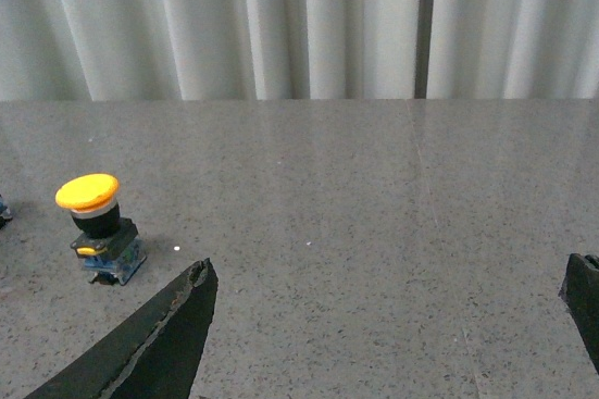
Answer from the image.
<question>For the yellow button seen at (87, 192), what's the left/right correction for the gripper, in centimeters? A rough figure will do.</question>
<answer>Best guess: 18 centimeters left.</answer>
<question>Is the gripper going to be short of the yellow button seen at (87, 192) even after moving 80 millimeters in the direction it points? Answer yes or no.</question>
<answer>yes</answer>
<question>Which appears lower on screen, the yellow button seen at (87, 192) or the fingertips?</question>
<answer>The fingertips are lower in the picture.</answer>
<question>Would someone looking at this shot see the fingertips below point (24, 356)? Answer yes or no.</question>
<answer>No.</answer>
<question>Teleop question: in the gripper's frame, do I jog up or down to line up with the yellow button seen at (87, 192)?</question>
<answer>Shift down.</answer>
